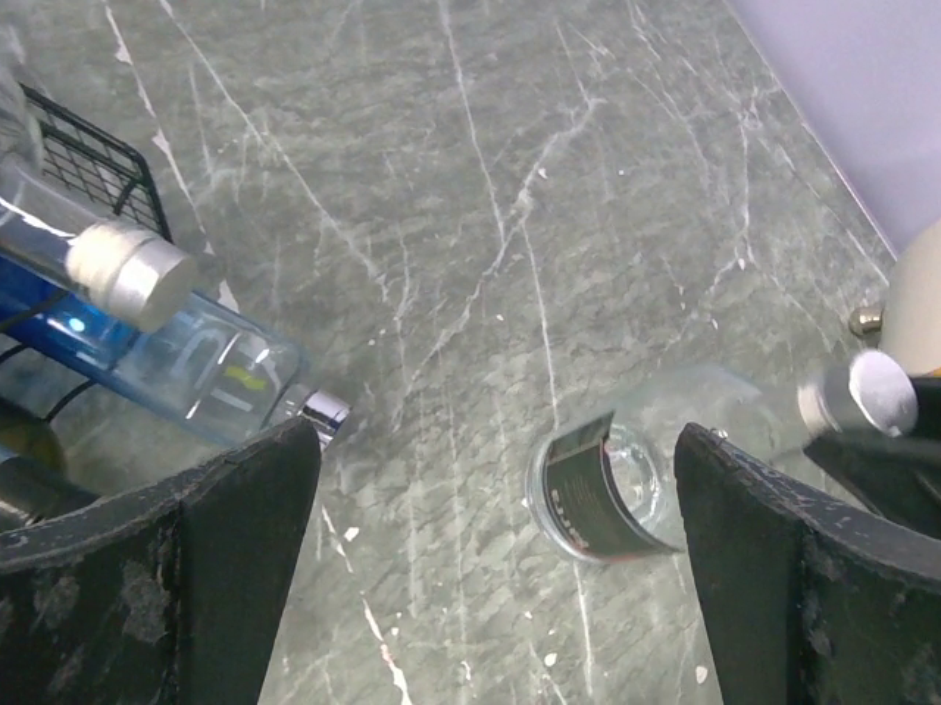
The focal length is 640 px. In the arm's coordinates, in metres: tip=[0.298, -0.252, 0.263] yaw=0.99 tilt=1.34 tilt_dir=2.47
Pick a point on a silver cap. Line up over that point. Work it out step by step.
Silver cap: pixel (325, 407)
Where the gripper would land: (350, 558)
Error right in the picture ≈ -0.029 m
Error up in the picture ≈ 0.065 m
Picture right, in the arm's axes = (cos(yaw), sin(yaw)) = (cos(0.99), sin(0.99)) = (0.549, 0.836)
Picture up, in the arm's axes = (-sin(yaw), cos(yaw)) = (-0.836, 0.549)
Move = error right × picture right + error up × picture up = -0.029 × (0.549, 0.836) + 0.065 × (-0.836, 0.549) = (-0.070, 0.011) m
Target = tip + move = (0.298, -0.252) + (-0.070, 0.011) = (0.228, -0.241) m
Distance to move = √((-0.070)² + 0.011²) = 0.071 m
Lined up before the move (within 0.02 m)? 0.071 ≥ 0.02, so no
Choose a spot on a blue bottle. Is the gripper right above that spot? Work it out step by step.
Blue bottle: pixel (212, 370)
Where the gripper would land: (350, 558)
Error right in the picture ≈ -0.085 m
Error up in the picture ≈ 0.075 m
Picture right, in the arm's axes = (cos(yaw), sin(yaw)) = (cos(0.99), sin(0.99)) = (0.549, 0.836)
Picture up, in the arm's axes = (-sin(yaw), cos(yaw)) = (-0.836, 0.549)
Move = error right × picture right + error up × picture up = -0.085 × (0.549, 0.836) + 0.075 × (-0.836, 0.549) = (-0.109, -0.030) m
Target = tip + move = (0.298, -0.252) + (-0.109, -0.030) = (0.189, -0.282) m
Distance to move = √((-0.109)² + (-0.030)²) = 0.113 m
Lined up (within 0.02 m)? 0.113 ≥ 0.02, so no
